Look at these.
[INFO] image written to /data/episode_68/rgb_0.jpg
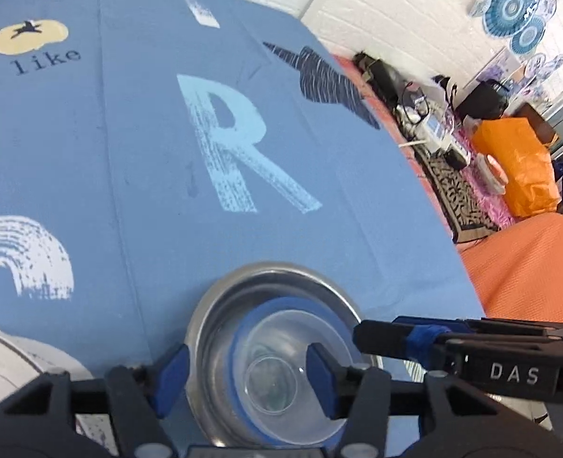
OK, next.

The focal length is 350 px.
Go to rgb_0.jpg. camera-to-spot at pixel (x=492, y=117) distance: 1264 millimetres
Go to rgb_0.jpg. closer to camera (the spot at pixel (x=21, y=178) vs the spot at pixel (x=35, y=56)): The spot at pixel (x=21, y=178)
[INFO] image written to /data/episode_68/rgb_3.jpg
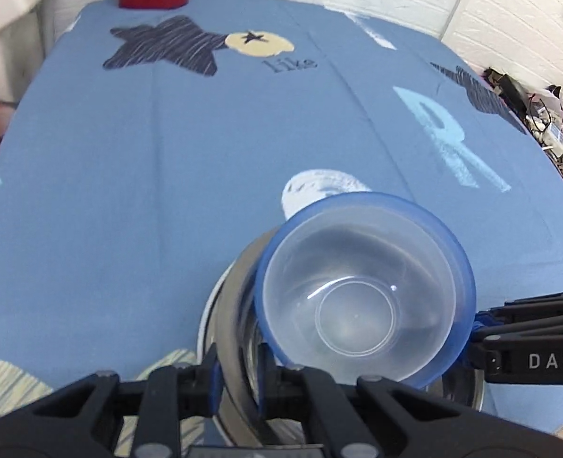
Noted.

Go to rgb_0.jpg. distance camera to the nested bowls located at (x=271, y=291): 228 millimetres
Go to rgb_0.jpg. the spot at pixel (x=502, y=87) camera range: 1228 millimetres
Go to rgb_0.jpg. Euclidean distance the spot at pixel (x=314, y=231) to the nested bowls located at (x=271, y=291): 132 millimetres
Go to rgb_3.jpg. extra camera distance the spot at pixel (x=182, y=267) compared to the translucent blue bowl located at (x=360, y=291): 76 millimetres
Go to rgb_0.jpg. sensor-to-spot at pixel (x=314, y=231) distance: 348 millimetres
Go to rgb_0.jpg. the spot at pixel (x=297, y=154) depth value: 404 millimetres
